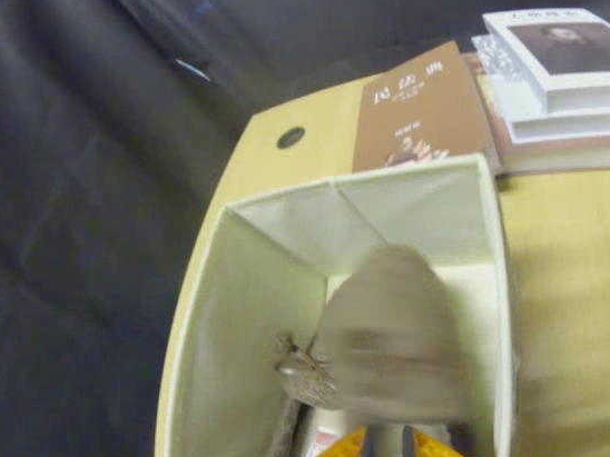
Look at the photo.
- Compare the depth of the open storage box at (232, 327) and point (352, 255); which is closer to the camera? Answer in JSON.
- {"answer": "open storage box at (232, 327)"}
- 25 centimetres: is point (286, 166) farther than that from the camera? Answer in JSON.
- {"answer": true}
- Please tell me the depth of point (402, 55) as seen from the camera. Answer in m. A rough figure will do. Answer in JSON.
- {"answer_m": 0.75}
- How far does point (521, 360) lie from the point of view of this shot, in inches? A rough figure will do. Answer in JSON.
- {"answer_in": 9}
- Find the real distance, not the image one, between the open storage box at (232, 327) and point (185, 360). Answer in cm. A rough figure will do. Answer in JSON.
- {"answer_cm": 5}
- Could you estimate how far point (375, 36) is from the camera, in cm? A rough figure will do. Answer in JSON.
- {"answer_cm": 72}
